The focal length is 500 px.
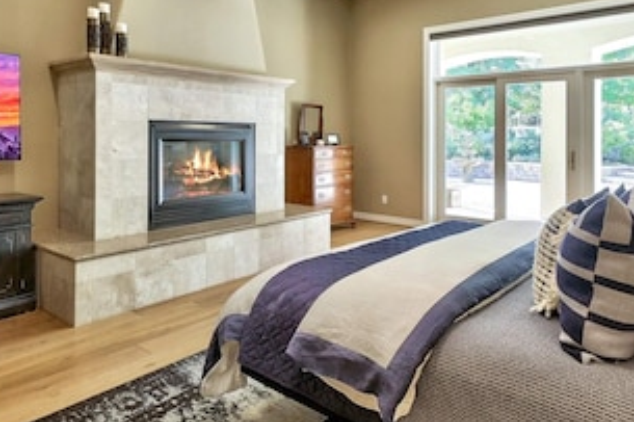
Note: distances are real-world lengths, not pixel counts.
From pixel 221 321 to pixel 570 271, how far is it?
1397 mm

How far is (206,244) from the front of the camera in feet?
13.5

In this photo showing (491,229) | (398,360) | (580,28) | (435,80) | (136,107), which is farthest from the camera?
(435,80)

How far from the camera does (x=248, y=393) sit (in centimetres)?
256

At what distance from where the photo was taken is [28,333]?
3300 mm

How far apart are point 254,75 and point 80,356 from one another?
2717 mm

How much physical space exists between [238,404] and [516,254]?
1.46 metres

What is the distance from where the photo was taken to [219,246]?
422 cm

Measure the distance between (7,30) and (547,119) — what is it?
518 cm

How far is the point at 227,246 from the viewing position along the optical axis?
4.28 meters

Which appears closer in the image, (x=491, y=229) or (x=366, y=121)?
(x=491, y=229)

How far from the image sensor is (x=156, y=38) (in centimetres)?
402

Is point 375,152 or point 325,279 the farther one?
point 375,152

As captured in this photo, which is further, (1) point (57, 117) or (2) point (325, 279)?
(1) point (57, 117)

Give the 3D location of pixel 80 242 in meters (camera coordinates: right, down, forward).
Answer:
(-1.69, 0.19, 3.74)

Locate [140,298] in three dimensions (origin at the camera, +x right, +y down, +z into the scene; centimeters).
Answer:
(-124, 59, 371)

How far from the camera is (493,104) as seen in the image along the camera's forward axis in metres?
5.82

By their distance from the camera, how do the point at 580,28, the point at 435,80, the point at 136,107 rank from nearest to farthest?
the point at 136,107
the point at 580,28
the point at 435,80

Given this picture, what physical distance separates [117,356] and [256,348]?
4.19 feet

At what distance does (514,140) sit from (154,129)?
156 inches

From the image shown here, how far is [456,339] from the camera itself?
165cm

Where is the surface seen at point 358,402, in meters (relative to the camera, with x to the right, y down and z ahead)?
(0.15, 0.64, 1.81)

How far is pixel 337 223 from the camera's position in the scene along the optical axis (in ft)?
20.9
